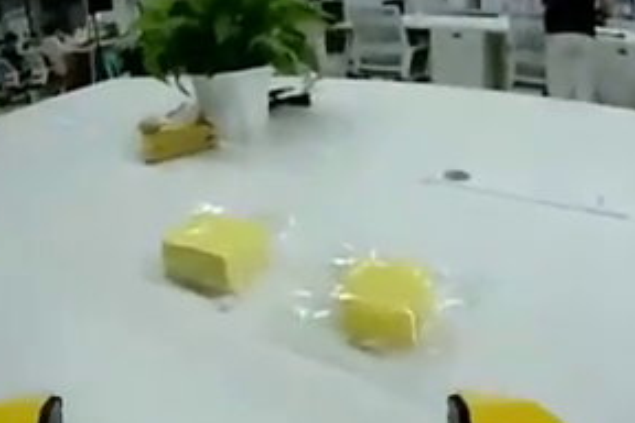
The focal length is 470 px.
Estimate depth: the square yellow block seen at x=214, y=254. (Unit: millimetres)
approximately 423 mm
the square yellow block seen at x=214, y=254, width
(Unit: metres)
approximately 0.104 m
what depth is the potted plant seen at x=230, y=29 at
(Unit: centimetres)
approximately 76.2 cm
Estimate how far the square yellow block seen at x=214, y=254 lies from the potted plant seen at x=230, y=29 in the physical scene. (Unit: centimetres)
approximately 48.0 cm
